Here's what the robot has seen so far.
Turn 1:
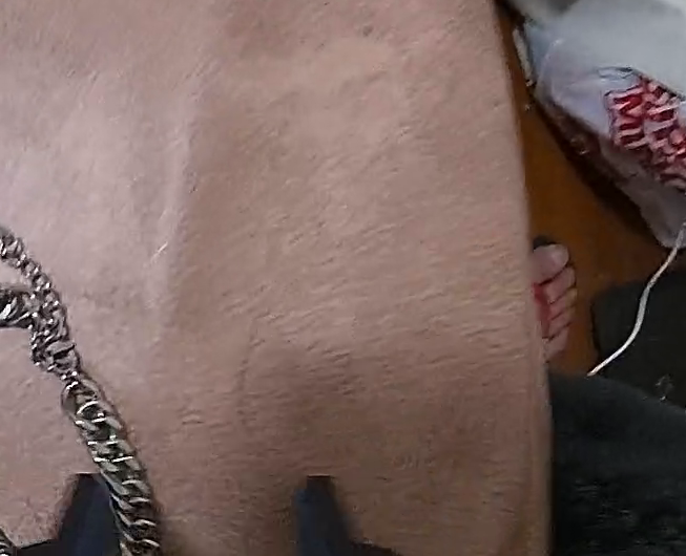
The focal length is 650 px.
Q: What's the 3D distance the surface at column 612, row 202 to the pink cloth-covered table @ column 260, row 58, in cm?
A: 59.4 centimeters
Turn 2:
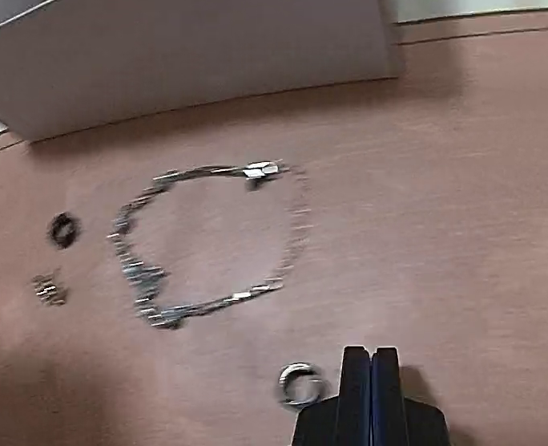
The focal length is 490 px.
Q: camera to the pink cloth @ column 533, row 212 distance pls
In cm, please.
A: 13.4 centimeters
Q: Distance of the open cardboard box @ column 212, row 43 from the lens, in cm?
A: 15.9 centimeters
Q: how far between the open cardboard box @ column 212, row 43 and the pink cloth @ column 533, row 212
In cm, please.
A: 11.7 centimeters
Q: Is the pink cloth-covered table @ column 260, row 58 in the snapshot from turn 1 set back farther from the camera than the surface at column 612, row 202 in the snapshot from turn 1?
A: no
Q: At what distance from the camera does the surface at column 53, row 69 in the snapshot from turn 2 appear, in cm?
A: 17.0 centimeters
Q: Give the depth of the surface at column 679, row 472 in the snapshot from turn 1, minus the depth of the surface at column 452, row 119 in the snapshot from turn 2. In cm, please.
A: 4.3 centimeters
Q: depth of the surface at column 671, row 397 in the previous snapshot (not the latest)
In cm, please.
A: 60.2 centimeters
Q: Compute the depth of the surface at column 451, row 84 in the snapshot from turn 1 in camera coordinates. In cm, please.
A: 14.9 centimeters
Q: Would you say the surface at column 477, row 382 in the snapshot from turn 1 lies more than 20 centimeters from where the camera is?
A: no
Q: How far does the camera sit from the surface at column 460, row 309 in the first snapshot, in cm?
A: 14.3 centimeters
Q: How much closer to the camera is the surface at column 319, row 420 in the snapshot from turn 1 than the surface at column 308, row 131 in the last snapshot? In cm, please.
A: 3.8 centimeters
